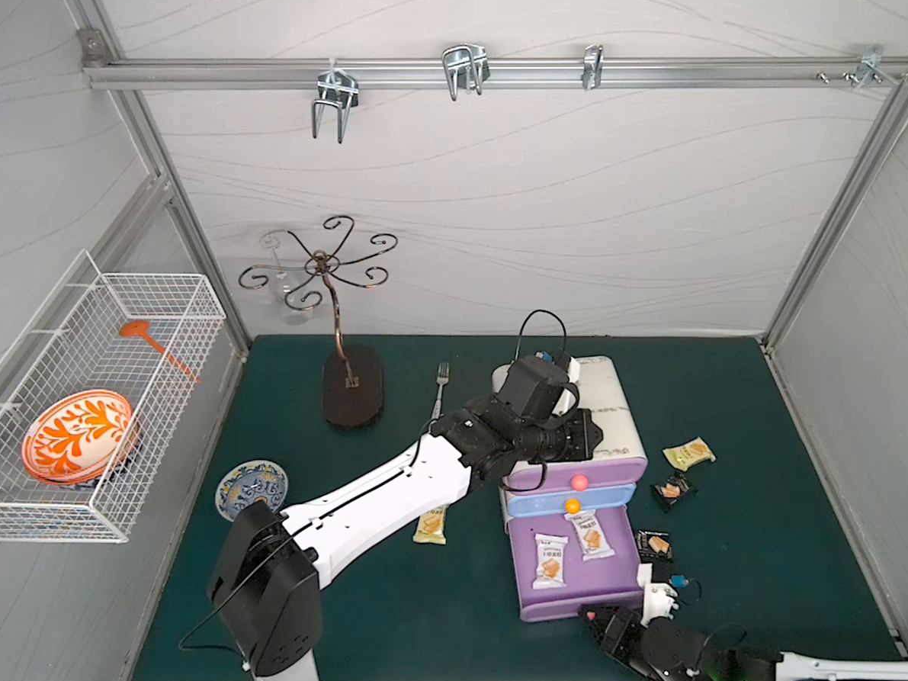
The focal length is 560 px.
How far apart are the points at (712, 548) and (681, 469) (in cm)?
15.5
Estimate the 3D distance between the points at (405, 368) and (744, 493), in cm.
69.0
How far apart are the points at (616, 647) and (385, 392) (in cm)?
65.1
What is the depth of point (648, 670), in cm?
63.1
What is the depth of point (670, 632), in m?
0.64
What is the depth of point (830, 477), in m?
1.08
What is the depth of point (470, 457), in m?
0.56
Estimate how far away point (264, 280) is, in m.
0.86
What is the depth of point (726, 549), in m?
0.93
